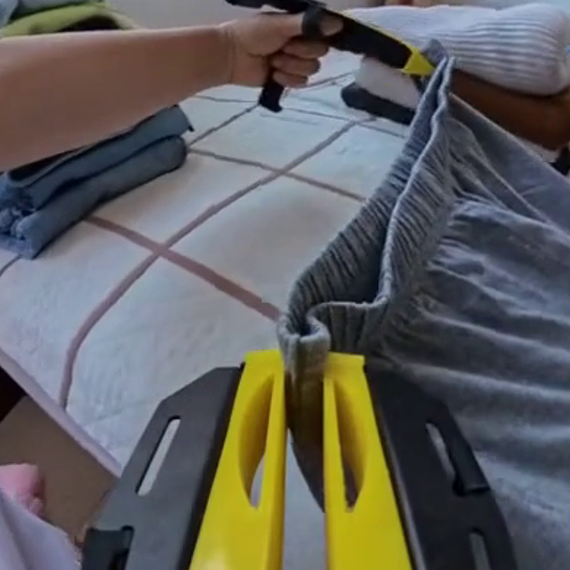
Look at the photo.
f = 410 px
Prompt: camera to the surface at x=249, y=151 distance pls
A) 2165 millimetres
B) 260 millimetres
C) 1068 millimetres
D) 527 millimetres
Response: D

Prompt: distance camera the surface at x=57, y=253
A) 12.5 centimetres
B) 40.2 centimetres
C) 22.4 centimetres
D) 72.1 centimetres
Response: B

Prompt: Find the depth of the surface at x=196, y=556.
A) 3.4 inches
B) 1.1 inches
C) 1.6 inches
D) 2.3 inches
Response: D

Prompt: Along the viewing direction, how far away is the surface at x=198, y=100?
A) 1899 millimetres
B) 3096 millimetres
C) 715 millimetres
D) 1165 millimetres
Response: C

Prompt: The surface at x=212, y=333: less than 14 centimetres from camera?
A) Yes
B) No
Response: B

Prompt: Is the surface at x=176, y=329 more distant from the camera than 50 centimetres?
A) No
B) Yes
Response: A

